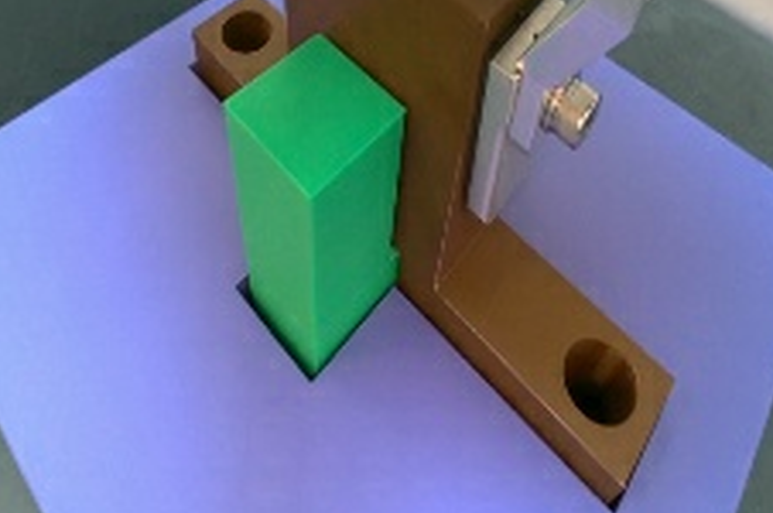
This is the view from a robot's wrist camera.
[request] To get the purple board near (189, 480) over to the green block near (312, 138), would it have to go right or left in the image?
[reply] right
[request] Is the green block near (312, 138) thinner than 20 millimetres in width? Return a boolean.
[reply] False
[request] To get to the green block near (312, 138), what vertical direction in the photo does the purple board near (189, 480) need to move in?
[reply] up
